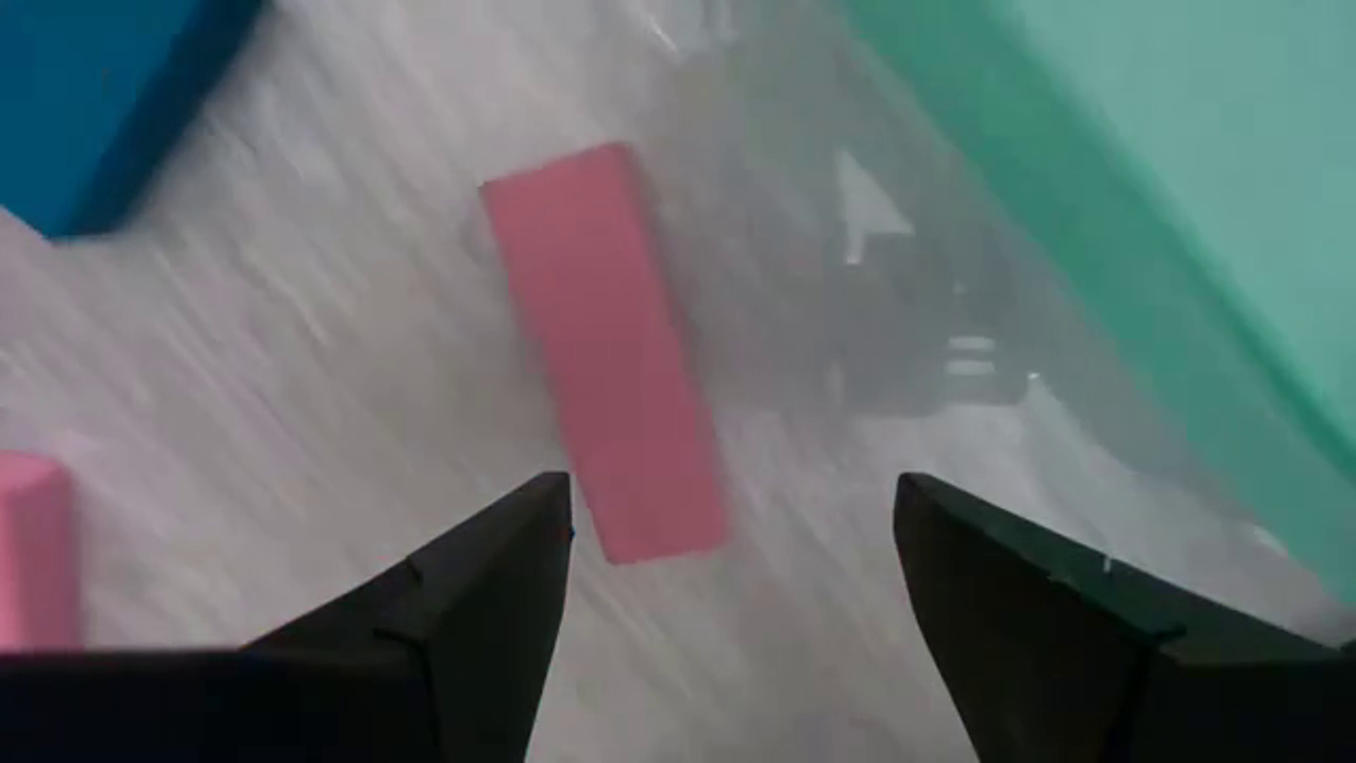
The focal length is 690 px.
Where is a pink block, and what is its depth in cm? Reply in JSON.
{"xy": [609, 344], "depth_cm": 12.6}
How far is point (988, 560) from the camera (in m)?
0.080
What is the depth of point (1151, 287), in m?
0.120
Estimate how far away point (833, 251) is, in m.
0.124
